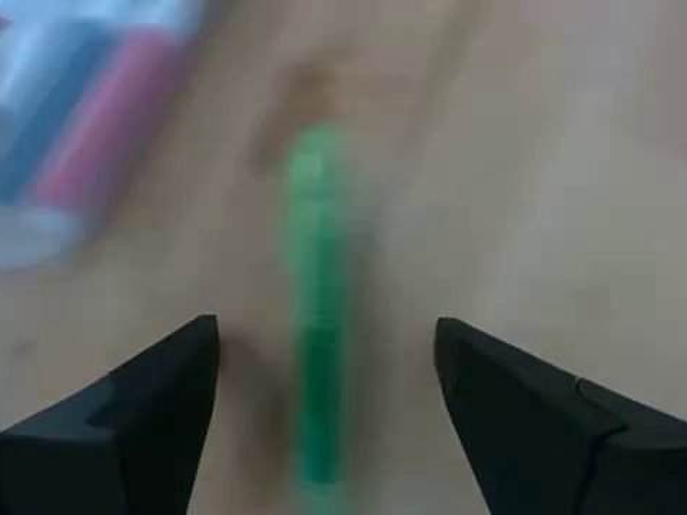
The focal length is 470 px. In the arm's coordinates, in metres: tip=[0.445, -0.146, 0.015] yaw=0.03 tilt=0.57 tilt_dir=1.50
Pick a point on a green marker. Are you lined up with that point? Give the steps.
Green marker: at (318, 286)
Where the gripper would land: (335, 343)
Offset right in the image ~ -0.004 m
Offset up in the image ~ 0.013 m
Image right, in the arm's axes = (cos(yaw), sin(yaw)) = (cos(0.03), sin(0.03)) = (1.000, 0.030)
Image up, in the arm's axes = (-sin(yaw), cos(yaw)) = (-0.030, 1.000)
Move = offset right * image right + offset up * image up = -0.004 * (1.000, 0.030) + 0.013 * (-0.030, 1.000) = (-0.004, 0.013) m
New position = tip + move = (0.445, -0.146) + (-0.004, 0.013) = (0.441, -0.133) m
Distance to move = sqrt((-0.004)**2 + 0.013**2) = 0.014 m
Lined up (within 0.02 m)? 0.014 < 0.02, so yes
